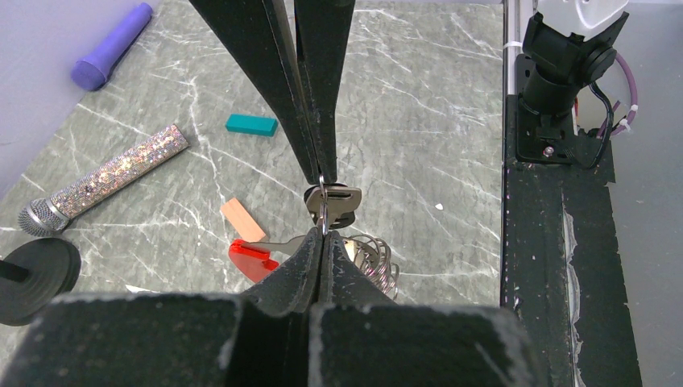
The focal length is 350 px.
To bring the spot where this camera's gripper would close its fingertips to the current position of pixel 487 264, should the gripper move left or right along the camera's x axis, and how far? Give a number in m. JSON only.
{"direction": "right", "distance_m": 0.171}

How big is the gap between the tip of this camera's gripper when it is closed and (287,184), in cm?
33.1

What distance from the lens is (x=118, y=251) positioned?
17.75 inches

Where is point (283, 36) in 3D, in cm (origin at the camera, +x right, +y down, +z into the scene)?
(-1.5, -4.3, 9.3)

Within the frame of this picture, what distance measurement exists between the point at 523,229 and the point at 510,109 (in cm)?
18.4

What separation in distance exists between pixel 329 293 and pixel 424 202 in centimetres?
37.0

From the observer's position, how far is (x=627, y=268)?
1.193 ft

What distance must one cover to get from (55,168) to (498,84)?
2.276 feet

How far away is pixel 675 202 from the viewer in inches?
15.48

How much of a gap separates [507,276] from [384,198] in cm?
16.6

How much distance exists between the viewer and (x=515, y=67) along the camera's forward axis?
526 millimetres

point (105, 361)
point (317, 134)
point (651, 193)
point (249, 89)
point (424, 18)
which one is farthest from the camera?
point (424, 18)

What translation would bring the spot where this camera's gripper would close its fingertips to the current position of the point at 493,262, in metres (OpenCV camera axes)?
(0.177, 0.057, 0.238)

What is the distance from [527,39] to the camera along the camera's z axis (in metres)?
0.40

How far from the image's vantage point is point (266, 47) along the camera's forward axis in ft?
0.31

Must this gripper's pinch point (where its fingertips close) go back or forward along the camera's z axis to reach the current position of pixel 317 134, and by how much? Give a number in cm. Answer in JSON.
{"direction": "back", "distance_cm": 2.8}

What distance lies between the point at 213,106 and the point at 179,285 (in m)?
0.29

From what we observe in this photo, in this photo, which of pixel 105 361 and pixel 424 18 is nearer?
pixel 105 361

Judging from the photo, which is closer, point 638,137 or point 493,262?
point 493,262

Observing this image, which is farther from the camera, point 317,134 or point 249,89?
point 249,89

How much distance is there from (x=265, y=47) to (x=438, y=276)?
1.134 feet

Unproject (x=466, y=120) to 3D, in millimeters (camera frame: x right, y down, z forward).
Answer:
(179, -106, 491)

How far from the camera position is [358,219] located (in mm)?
433

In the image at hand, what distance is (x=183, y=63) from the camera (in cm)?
63.2

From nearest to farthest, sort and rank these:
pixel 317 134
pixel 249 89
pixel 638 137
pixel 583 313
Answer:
pixel 317 134, pixel 583 313, pixel 638 137, pixel 249 89

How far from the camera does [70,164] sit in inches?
21.18

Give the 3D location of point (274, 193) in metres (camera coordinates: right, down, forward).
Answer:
(-0.089, -0.002, 0.467)
